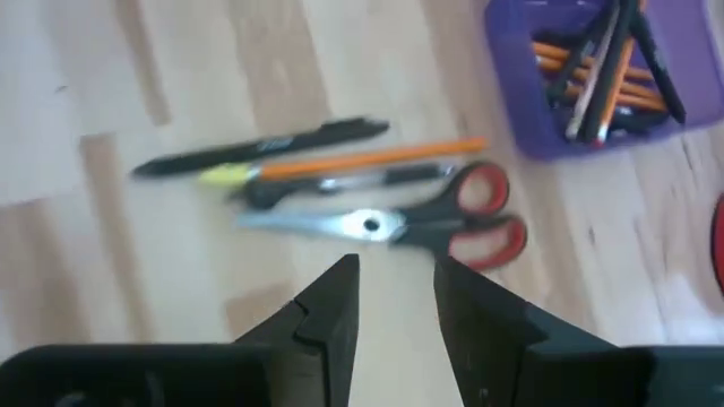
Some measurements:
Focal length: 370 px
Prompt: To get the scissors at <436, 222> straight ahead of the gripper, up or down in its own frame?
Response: down

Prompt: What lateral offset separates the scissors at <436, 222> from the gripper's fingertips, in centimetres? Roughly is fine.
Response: 3 cm right

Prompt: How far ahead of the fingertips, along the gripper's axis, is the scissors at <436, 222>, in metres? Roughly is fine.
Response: approximately 0.12 m

